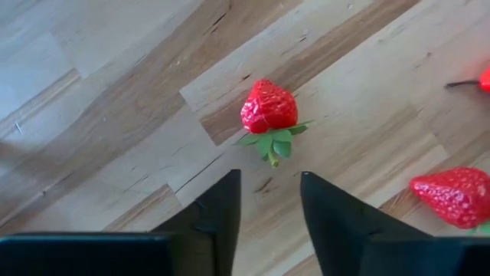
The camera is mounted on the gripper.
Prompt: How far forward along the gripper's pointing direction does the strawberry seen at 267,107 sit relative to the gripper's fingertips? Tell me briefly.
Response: The strawberry seen at 267,107 is 28 millimetres ahead.

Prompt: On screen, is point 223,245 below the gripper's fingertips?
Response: Yes.

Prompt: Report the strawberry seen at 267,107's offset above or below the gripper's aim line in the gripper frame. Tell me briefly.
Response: Shift 28 millimetres up to line up.

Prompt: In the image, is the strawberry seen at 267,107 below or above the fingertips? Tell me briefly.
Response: The strawberry seen at 267,107 appears above the fingertips in the image.

